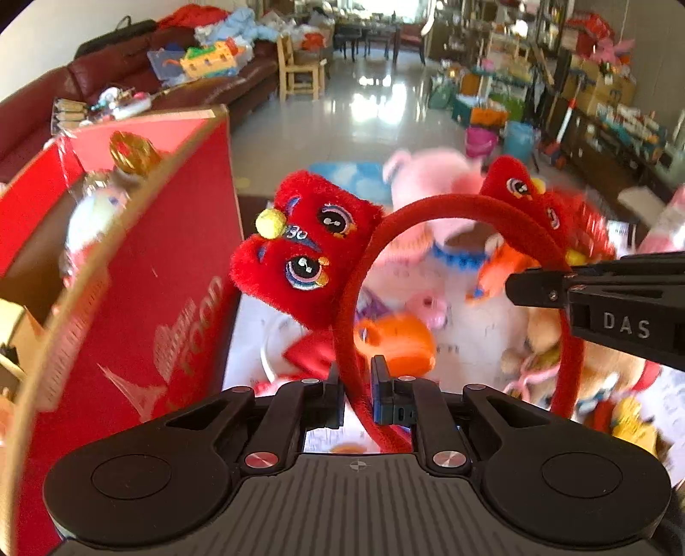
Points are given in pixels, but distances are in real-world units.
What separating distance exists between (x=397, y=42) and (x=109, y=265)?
5.159m

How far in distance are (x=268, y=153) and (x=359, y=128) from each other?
26.78 inches

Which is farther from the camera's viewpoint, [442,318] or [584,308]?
[442,318]

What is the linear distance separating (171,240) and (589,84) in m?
2.482

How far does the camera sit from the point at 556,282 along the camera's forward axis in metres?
0.148

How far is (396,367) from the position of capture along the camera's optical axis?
0.962ft

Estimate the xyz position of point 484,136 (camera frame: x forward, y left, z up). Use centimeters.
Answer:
(162.3, -76.3, 91.5)

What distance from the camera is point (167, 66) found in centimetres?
137.4

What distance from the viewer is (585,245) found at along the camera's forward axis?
0.298 meters

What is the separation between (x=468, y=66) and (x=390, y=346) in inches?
121.11

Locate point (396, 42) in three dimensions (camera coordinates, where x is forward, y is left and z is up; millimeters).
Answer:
(3680, -616, 3698)

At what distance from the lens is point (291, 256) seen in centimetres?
12.9

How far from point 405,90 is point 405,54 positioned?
2052 mm

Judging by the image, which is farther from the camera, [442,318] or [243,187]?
[243,187]

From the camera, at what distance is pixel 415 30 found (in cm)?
356.8

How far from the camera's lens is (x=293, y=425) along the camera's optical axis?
7.3 cm

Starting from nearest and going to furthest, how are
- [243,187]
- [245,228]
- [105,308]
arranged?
1. [105,308]
2. [245,228]
3. [243,187]

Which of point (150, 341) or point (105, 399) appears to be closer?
point (105, 399)

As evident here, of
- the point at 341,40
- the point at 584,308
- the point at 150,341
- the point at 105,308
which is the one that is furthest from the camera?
the point at 341,40

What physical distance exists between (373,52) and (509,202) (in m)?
5.067

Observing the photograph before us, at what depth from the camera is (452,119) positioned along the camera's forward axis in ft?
7.229

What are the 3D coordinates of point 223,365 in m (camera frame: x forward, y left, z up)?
(0.328, 0.146, -0.082)

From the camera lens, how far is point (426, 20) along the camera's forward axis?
3.448 m
